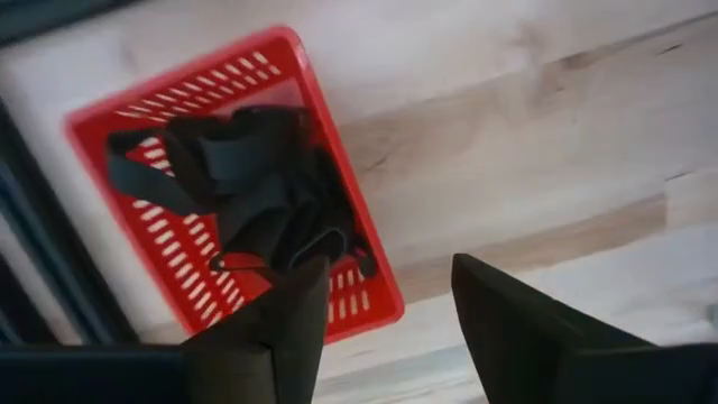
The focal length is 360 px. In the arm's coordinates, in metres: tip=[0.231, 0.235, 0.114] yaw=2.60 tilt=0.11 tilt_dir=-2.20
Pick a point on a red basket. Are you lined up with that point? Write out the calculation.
Red basket: pixel (255, 72)
Going straight down, the gripper lands at: (376, 189)
Gap right in the image ~ -0.063 m
Gap up in the image ~ 0.067 m
Image right, in the arm's axes = (cos(yaw), sin(yaw)) = (cos(2.60), sin(2.60)) = (-0.857, 0.516)
Image up, in the arm's axes = (-sin(yaw), cos(yaw)) = (-0.516, -0.857)
Move = gap right * image right + gap up * image up = -0.063 * (-0.857, 0.516) + 0.067 * (-0.516, -0.857) = (0.019, -0.090) m
New position = tip + move = (0.231, 0.235) + (0.019, -0.090) = (0.250, 0.145) m
Distance to move = sqrt(0.019**2 + (-0.090)**2) = 0.092 m
Lined up (within 0.02 m)? 0.092 >= 0.02, so no
